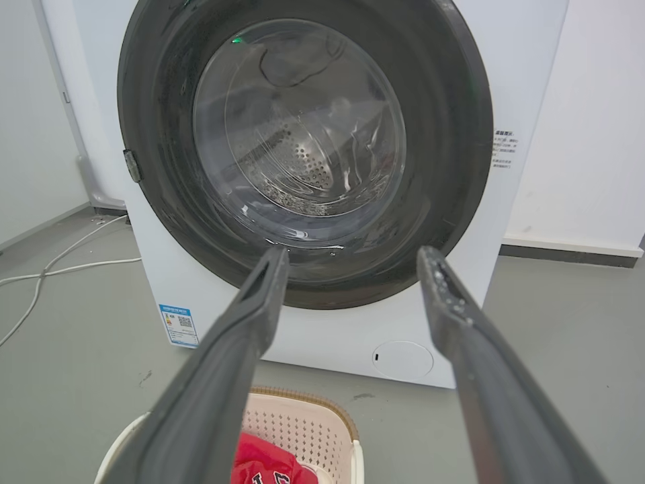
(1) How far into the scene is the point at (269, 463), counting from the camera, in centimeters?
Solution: Around 49.0 cm.
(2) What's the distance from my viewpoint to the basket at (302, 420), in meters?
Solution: The basket at (302, 420) sits about 0.510 m away.
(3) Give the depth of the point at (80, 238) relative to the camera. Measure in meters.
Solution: Depth: 1.258 m.
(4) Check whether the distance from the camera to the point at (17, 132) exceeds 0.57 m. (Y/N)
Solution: Y
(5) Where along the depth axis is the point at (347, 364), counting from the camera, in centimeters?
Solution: 66.6 cm.
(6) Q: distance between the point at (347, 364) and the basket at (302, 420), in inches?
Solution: Around 7.0 in.
